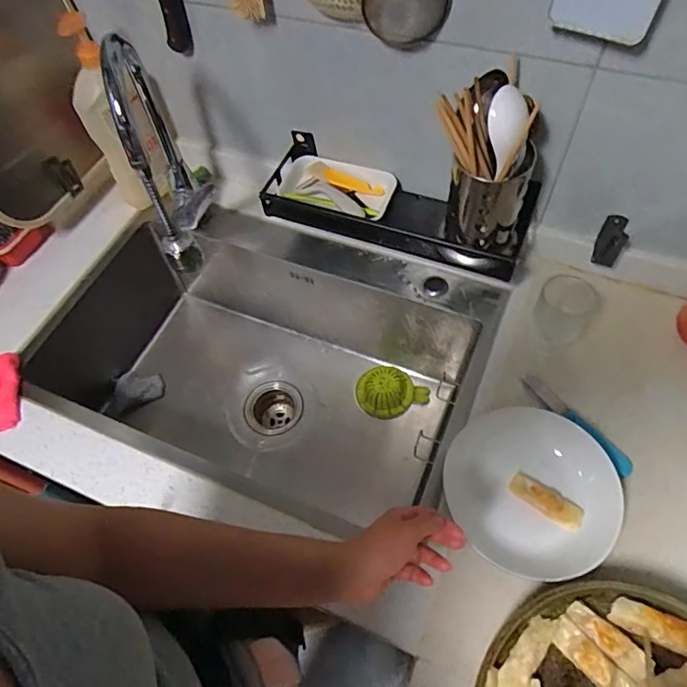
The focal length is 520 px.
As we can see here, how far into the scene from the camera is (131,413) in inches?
36.57

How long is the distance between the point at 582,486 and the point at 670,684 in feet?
0.637

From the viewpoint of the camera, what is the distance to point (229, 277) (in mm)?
967

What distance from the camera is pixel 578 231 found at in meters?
0.742

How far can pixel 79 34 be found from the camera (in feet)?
2.276

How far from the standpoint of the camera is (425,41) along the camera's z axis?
0.628 m

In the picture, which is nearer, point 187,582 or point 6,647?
point 6,647

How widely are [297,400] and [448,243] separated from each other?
0.411 metres

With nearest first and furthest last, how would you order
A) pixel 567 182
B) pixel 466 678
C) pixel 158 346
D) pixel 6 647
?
1. pixel 6 647
2. pixel 466 678
3. pixel 567 182
4. pixel 158 346

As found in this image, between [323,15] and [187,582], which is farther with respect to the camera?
[323,15]

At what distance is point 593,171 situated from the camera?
0.673 metres

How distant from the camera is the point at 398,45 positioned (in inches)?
25.19

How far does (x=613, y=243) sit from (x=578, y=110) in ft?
0.685

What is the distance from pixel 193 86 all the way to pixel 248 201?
196mm

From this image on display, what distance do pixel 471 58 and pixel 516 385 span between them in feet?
1.406

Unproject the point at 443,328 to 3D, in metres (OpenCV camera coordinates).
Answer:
(0.158, -0.023, 0.815)

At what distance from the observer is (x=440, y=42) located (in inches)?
24.58

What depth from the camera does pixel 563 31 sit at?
537 millimetres

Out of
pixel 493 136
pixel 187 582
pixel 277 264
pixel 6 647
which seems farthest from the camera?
pixel 277 264

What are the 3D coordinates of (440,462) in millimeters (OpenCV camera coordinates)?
(127, 156, 675)

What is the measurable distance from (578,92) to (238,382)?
2.326 ft

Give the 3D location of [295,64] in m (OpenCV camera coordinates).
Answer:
(-0.068, -0.393, 0.725)
